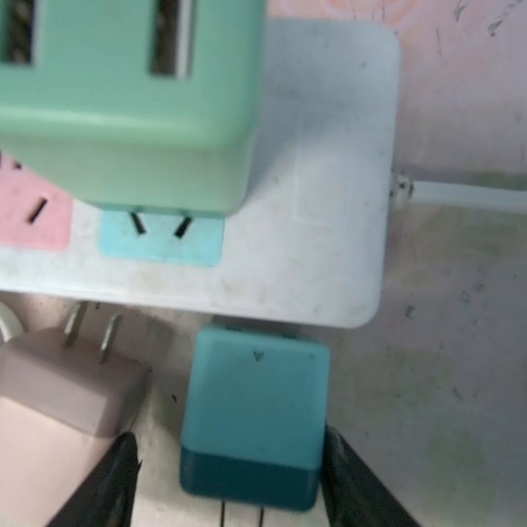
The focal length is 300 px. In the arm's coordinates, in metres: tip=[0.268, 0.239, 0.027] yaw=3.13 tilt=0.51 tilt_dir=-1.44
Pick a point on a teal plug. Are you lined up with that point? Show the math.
Teal plug: at (254, 411)
Spot straight below the gripper: (220, 445)
Gap right in the picture ≈ 0.010 m
Gap up in the picture ≈ 0.014 m
Picture right, in the arm's axes = (cos(yaw), sin(yaw)) = (cos(3.13), sin(3.13)) = (-1.000, 0.012)
Picture up, in the arm's axes = (-sin(yaw), cos(yaw)) = (-0.012, -1.000)
Move = gap right × picture right + gap up × picture up = 0.010 × (-1.000, 0.012) + 0.014 × (-0.012, -1.000) = (-0.010, -0.014) m
Target = tip + move = (0.268, 0.239) + (-0.010, -0.014) = (0.258, 0.225) m
Distance to move = √((-0.010)² + (-0.014)²) = 0.017 m
Lined up (within 0.02 m)? 0.017 < 0.02, so yes
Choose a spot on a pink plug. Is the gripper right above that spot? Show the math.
Pink plug: at (51, 401)
Spot straight below the gripper: (220, 445)
Gap right in the picture ≈ -0.049 m
Gap up in the picture ≈ 0.015 m
Picture right, in the arm's axes = (cos(yaw), sin(yaw)) = (cos(3.13), sin(3.13)) = (-1.000, 0.012)
Picture up, in the arm's axes = (-sin(yaw), cos(yaw)) = (-0.012, -1.000)
Move = gap right × picture right + gap up × picture up = -0.049 × (-1.000, 0.012) + 0.015 × (-0.012, -1.000) = (0.049, -0.016) m
Target = tip + move = (0.268, 0.239) + (0.049, -0.016) = (0.317, 0.223) m
Distance to move = √(0.049² + (-0.016)²) = 0.052 m
Lined up (within 0.02 m)? 0.052 ≥ 0.02, so no
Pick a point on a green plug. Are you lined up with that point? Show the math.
Green plug: at (106, 114)
Spot straight below the gripper: (220, 445)
Gap right in the picture ≈ -0.009 m
Gap up in the picture ≈ 0.066 m
Picture right, in the arm's axes = (cos(yaw), sin(yaw)) = (cos(3.13), sin(3.13)) = (-1.000, 0.012)
Picture up, in the arm's axes = (-sin(yaw), cos(yaw)) = (-0.012, -1.000)
Move = gap right × picture right + gap up × picture up = -0.009 × (-1.000, 0.012) + 0.066 × (-0.012, -1.000) = (0.008, -0.066) m
Target = tip + move = (0.268, 0.239) + (0.008, -0.066) = (0.276, 0.173) m
Distance to move = √(0.008² + (-0.066)²) = 0.066 m
Lined up (within 0.02 m)? 0.066 ≥ 0.02, so no
